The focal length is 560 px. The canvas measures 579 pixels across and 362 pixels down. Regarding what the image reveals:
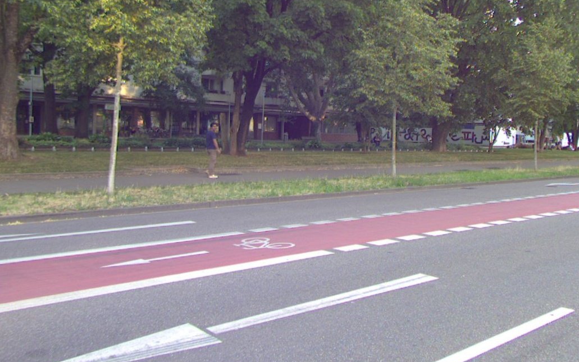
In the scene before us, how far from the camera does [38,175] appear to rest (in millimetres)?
15325

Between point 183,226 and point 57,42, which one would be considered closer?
point 183,226

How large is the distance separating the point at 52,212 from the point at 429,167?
18651 millimetres

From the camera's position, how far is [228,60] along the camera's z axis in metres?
18.8

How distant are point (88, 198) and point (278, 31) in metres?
7.93

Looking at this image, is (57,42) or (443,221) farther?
(57,42)

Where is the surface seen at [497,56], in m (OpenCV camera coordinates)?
(10.21, -5.92, 27.44)

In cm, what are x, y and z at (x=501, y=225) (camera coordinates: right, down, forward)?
(376, 74, 1011)

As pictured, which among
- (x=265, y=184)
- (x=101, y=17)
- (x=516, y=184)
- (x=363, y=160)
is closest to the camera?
(x=101, y=17)

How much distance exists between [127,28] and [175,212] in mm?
3599

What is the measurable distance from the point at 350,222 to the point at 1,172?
10.4m

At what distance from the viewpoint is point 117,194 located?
12.2 metres

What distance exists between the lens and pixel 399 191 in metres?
16.1

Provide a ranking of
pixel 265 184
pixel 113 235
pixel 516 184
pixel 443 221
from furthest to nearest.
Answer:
pixel 516 184
pixel 265 184
pixel 443 221
pixel 113 235

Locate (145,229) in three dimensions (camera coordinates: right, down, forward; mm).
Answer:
(-2333, 749, 9039)

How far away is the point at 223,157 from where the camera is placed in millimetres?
21971

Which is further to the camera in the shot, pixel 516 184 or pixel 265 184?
pixel 516 184

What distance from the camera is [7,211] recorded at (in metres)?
9.86

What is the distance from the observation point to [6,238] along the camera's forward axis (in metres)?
8.03

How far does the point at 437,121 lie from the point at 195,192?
23669 millimetres

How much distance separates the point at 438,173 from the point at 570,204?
8870 millimetres

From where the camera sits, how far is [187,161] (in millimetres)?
19905

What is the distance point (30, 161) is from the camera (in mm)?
17231
